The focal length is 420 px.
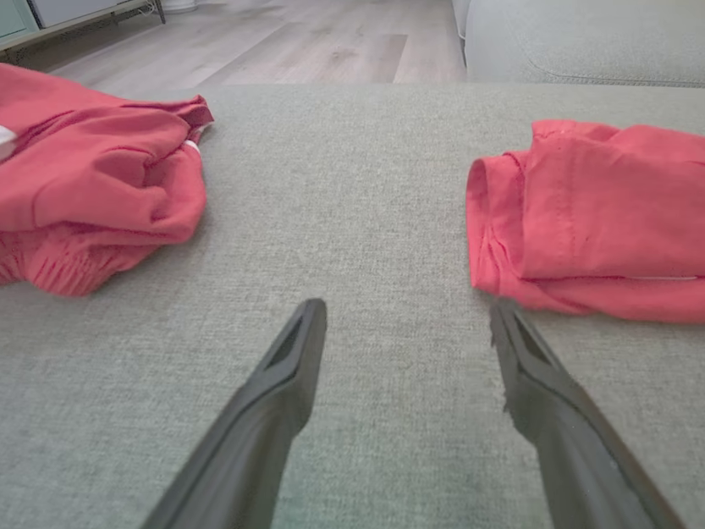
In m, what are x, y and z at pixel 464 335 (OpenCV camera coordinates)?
(0.040, 0.026, 0.144)

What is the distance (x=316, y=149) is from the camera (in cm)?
26.0

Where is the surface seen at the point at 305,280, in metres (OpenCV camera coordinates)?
(-0.019, 0.007, 0.173)

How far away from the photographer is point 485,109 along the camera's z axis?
0.288m

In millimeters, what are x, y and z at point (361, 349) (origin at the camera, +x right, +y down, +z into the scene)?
(4, 30, 146)

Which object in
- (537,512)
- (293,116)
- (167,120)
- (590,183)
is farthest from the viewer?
(293,116)

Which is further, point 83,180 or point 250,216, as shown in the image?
point 250,216

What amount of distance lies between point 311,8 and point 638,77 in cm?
280.0

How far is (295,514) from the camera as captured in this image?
0.374 ft

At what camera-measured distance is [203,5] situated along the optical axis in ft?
9.916

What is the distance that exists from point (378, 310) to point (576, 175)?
8.7 centimetres

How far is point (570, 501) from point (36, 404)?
166 mm

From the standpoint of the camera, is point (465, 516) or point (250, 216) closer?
point (465, 516)

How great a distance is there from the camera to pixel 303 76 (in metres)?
1.643

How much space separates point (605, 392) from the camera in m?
0.122

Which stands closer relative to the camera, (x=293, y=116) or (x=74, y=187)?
(x=74, y=187)

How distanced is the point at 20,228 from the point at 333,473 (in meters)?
0.143

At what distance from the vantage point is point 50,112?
217mm

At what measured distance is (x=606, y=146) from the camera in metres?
0.136

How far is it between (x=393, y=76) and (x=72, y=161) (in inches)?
62.64

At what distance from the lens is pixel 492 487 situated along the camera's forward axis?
110mm

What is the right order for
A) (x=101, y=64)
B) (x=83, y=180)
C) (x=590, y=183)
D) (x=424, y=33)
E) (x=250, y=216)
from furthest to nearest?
(x=424, y=33), (x=101, y=64), (x=250, y=216), (x=83, y=180), (x=590, y=183)

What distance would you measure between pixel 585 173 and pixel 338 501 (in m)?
0.133
